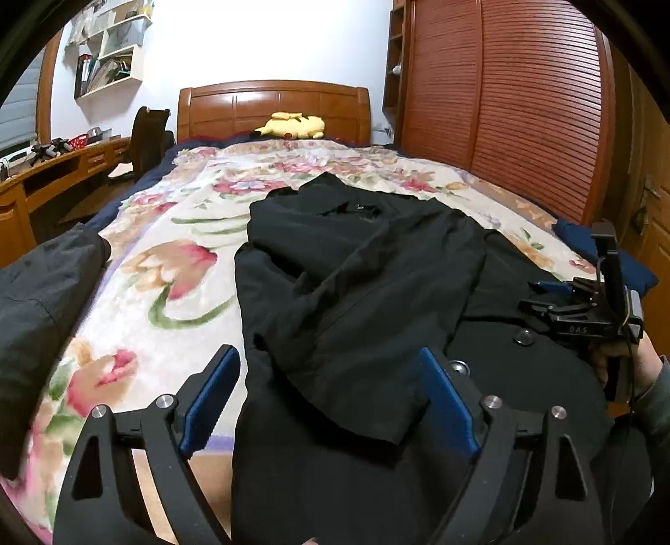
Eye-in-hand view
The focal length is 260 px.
- the yellow plush toy @ x=292, y=125 further from lens than the flowered bedspread @ x=167, y=259
True or false?
- True.
- Tell me the distance from the viewpoint to the spot at x=410, y=479. Give it in centimeters. Reply in plain English.
- 10.8 centimetres, roughly.
- How far does the large black coat @ x=359, y=268 lie from the point of view of this shot in centimeters? Reply in plain English.
- Maybe 23.7 centimetres.
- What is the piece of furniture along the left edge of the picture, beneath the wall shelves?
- It is a wooden desk with things on top of it.
- The slatted wardrobe @ x=523, y=117 nearer to the lens than the wooden headboard @ x=272, y=105? True or false?
- True.
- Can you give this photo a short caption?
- Black garment on a bed in a bedroom
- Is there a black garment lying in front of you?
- Yes, there is.
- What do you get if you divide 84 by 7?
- Dividing 84 by 7 gives 12.
